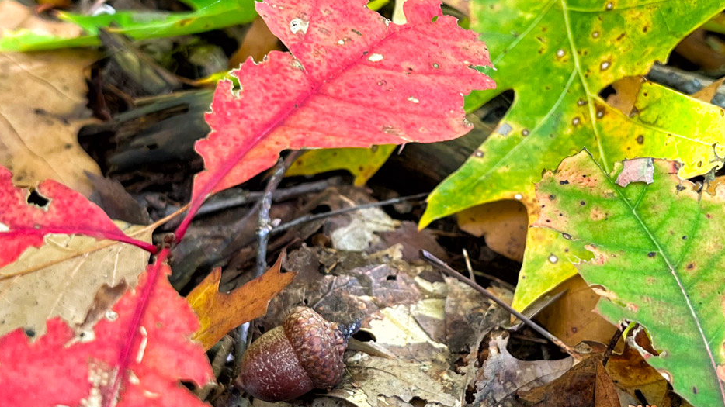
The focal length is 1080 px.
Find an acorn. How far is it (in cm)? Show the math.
Position in the image: (293, 358)
Opposite edges: (241, 386), (341, 333)
Size in the image = √((341 - 241)² + (386 - 333)²) = 113 px
Actual size ≈ 2.5 cm
Depth = focal length · actual size / size in the image = 1080 · 2.5 / 113 = 23.9 cm
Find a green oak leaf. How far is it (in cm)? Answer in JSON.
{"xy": [577, 63], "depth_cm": 27.5}
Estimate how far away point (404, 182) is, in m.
0.31
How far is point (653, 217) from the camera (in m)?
0.22
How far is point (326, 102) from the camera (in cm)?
20.4
